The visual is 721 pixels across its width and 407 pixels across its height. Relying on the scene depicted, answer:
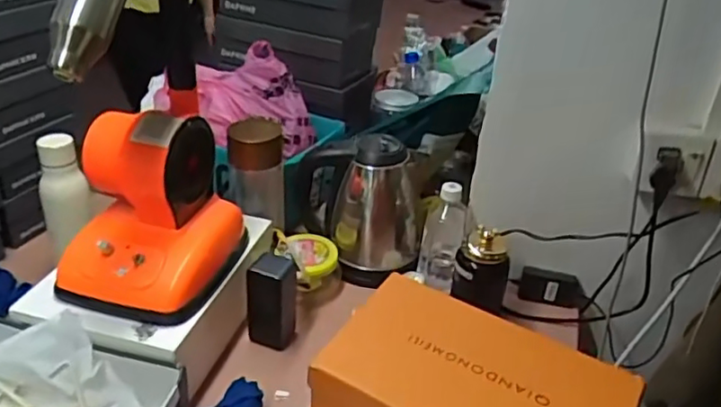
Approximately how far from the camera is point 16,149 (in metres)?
0.949

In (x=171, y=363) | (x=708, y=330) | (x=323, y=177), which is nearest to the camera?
(x=171, y=363)

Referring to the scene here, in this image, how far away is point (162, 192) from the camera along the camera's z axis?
2.536ft

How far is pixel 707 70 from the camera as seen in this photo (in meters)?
0.771

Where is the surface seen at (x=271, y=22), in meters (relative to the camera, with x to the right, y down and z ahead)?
(-0.177, -0.357, 1.226)

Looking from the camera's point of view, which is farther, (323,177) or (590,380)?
(323,177)

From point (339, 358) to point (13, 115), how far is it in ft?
2.193

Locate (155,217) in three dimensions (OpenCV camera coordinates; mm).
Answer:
(-262, 18, 794)

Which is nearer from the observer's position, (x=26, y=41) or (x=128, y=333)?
(x=128, y=333)

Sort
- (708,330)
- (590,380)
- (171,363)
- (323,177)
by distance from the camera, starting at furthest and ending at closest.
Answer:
1. (323,177)
2. (708,330)
3. (171,363)
4. (590,380)

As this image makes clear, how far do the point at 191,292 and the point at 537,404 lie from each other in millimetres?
422

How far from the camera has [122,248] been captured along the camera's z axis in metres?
0.755

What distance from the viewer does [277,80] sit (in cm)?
110.3

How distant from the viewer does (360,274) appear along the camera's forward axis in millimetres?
993

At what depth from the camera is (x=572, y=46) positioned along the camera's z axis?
1.251 m

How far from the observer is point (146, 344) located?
2.365ft

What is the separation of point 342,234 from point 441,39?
153.6 centimetres

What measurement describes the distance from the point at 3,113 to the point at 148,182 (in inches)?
12.90

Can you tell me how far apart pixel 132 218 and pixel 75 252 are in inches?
3.04

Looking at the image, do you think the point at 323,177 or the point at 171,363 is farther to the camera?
the point at 323,177

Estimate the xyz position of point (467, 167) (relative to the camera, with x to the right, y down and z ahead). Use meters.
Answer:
(0.223, -0.074, 1.284)

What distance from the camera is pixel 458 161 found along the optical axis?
1.253 metres

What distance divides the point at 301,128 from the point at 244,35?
0.306 meters
